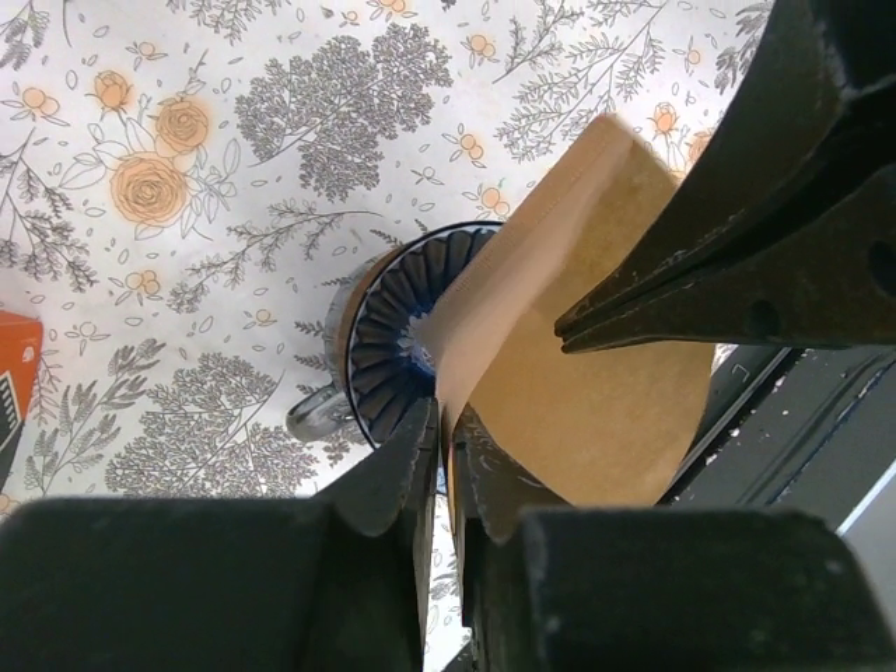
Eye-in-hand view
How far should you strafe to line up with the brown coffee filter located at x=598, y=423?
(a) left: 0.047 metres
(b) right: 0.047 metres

(b)

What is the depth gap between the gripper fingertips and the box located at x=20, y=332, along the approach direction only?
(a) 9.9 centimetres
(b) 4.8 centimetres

(a)

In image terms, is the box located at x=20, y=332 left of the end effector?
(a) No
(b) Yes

(b)

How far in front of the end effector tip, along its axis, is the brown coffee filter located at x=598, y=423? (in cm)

0.7 centimetres

